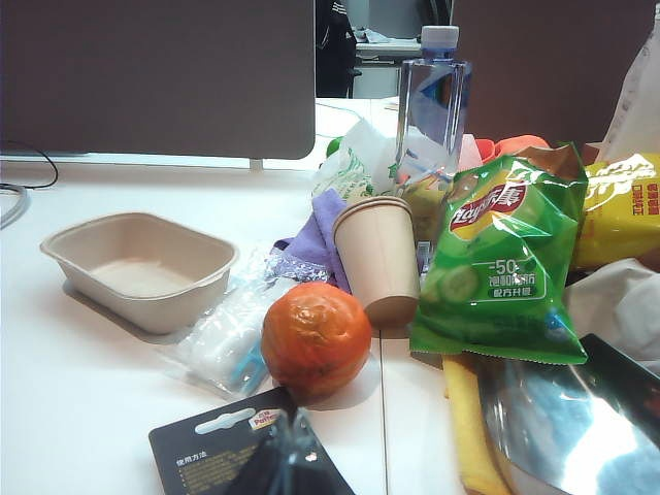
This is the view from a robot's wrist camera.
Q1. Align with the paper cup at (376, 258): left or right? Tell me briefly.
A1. Right for the paper cup at (376, 258).

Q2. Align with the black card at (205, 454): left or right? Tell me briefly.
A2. Left for the black card at (205, 454).

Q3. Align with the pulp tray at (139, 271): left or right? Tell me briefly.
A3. Left for the pulp tray at (139, 271).

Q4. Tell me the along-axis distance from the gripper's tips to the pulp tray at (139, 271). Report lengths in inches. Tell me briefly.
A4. About 13.4 inches, forward only.

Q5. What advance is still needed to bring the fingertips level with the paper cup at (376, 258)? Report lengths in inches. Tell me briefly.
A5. Approximately 10.7 inches.

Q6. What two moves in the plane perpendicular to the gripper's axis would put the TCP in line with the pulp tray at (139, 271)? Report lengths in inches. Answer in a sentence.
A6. It's 7.7 inches left and 6.8 inches down in the gripper's frame.

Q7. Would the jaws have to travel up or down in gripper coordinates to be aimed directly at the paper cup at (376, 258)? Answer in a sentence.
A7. For pointing at the paper cup at (376, 258), the required vertical shift in the gripper's frame is down.

